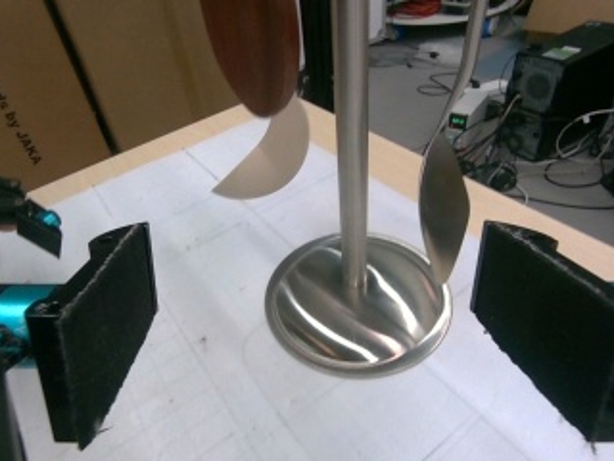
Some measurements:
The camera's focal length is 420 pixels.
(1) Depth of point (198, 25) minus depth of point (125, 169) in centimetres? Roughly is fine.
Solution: 118
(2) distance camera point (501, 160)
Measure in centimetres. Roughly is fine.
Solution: 155
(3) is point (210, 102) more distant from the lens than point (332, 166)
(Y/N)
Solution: Y
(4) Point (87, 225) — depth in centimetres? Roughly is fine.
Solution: 45
